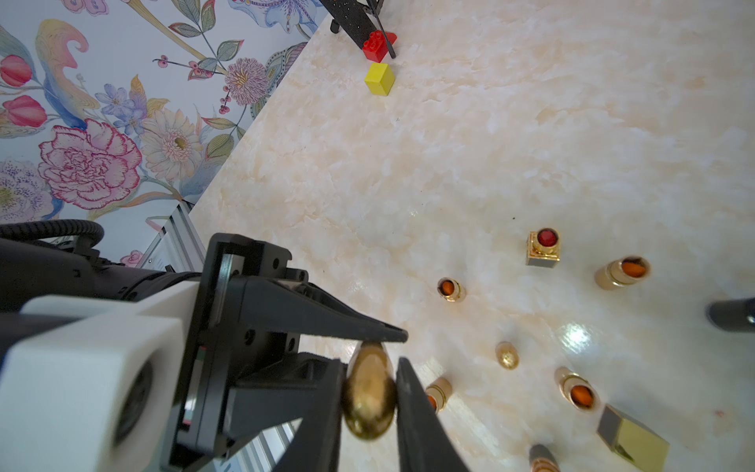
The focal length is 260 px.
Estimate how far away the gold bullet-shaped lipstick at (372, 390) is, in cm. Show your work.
Real span ≈ 1.6 cm
Opposite edges: (343, 387), (396, 394)
Span in the image = √((396 - 343)² + (394 - 387)²) = 53 px
Depth = focal length × real span / span in the image = 260 × 1.6 / 53 = 7.8 cm
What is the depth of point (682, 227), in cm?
21.5
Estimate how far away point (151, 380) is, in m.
0.067
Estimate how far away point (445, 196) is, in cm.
31.4
